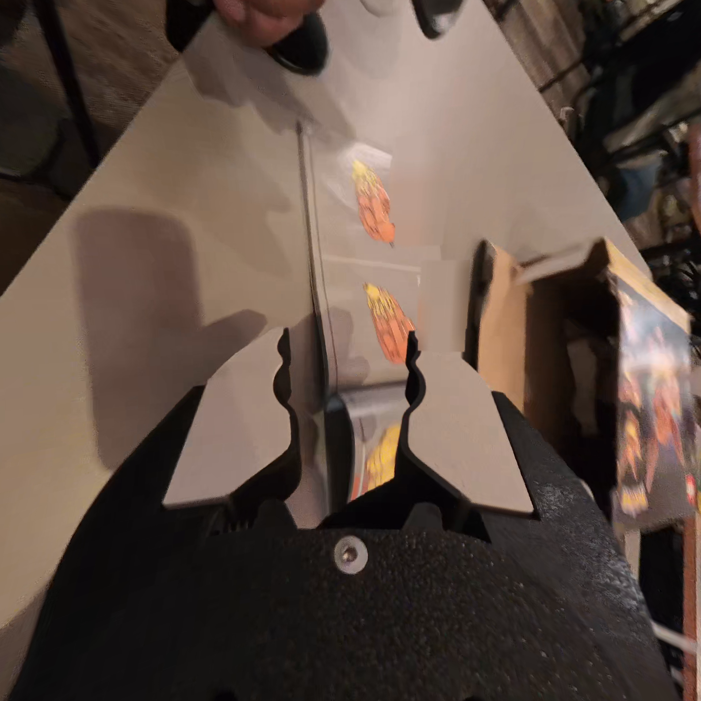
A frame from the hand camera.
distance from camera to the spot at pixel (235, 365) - 10.0 cm
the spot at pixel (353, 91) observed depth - 22.9 cm
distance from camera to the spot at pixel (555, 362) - 35.8 cm
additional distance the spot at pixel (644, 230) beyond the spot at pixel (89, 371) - 322.6 cm
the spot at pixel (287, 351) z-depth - 12.0 cm
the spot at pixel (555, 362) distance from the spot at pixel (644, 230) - 453.8 cm
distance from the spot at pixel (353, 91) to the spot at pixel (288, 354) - 23.2 cm
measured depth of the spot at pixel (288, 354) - 12.2 cm
